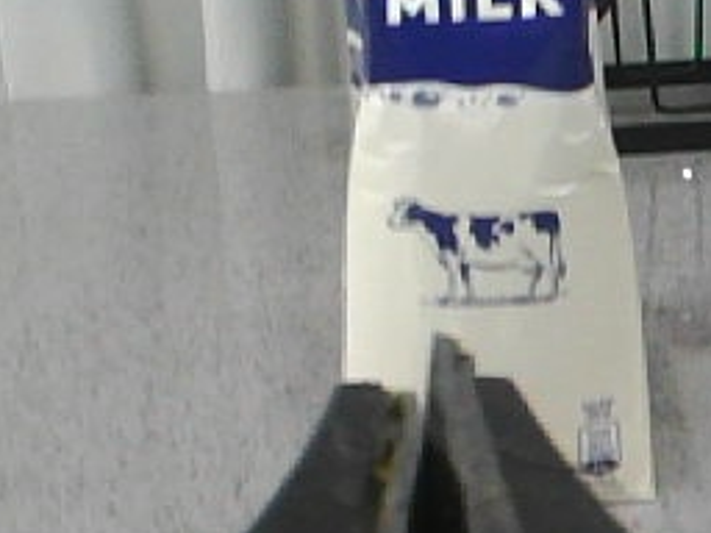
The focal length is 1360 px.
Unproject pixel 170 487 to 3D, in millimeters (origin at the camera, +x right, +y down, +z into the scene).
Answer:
(-48, 57, 364)

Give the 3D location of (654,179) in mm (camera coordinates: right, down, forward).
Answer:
(130, -38, 587)

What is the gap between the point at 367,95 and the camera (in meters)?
0.295

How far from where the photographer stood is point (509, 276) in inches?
12.00

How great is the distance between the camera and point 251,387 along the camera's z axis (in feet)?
1.366

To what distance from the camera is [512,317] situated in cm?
31.0

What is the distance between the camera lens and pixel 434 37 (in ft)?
0.927

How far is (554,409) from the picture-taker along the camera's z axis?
1.062 feet

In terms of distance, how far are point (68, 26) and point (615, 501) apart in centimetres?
54.0

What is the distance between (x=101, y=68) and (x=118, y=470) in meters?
0.463

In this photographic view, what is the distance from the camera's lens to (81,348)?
45.3cm

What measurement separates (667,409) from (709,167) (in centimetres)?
23.6

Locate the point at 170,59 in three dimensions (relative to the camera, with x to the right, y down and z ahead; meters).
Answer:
(-0.110, -0.123, 0.813)

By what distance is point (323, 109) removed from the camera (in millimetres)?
741

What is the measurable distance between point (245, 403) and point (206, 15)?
16.92 inches

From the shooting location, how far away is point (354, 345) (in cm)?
32.4

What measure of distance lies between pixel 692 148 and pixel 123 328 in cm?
29.0
